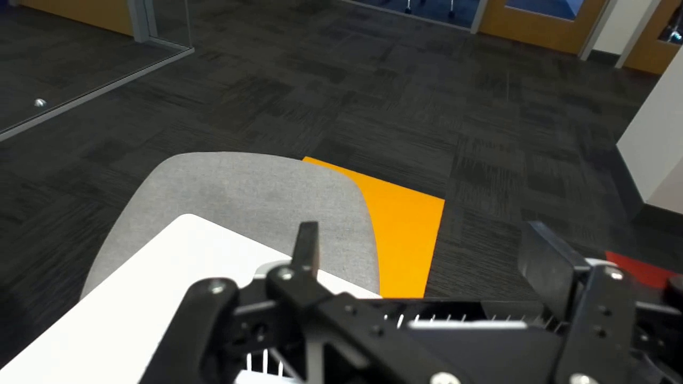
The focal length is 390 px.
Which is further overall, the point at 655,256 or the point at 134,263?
the point at 655,256

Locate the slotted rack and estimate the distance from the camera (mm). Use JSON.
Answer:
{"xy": [431, 309], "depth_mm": 234}

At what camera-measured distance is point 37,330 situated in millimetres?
873

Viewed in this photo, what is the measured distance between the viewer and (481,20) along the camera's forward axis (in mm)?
3235

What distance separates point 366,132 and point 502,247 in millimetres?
777

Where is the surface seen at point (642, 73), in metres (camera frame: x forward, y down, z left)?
(3.074, -0.941, -2.337)

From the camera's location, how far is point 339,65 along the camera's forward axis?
91.13 inches

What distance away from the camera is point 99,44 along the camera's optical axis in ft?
6.753

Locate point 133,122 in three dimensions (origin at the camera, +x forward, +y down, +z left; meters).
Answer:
(1.555, -0.281, 0.837)

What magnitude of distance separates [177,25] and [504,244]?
7.036 feet

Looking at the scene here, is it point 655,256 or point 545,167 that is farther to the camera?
point 545,167

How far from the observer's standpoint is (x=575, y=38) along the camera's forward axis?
311.1 centimetres

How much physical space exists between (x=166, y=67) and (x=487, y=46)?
2332 mm

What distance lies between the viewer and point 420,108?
6.727 feet

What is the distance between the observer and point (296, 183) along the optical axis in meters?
0.818

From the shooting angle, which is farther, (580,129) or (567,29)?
(567,29)

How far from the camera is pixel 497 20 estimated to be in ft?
10.506

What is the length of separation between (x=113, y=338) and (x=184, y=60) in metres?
2.070
